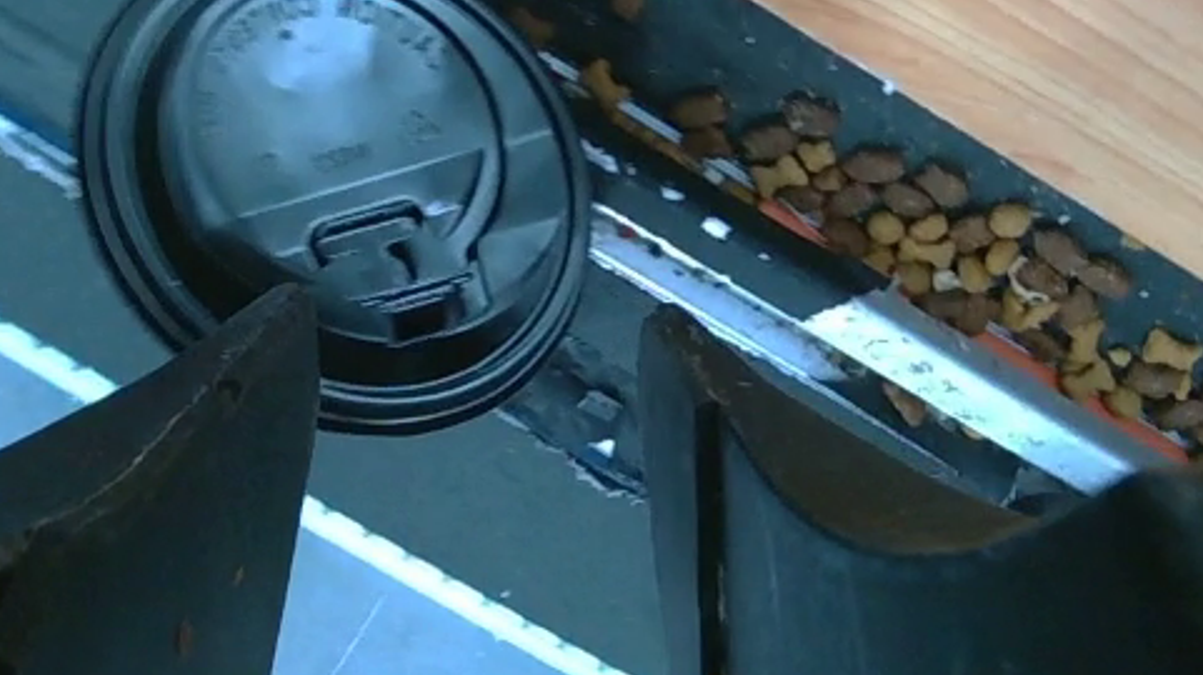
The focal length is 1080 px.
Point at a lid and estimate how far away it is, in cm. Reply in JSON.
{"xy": [326, 126], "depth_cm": 19.3}
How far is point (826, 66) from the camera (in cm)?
18.7
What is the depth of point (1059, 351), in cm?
20.0
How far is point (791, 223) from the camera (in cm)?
20.0
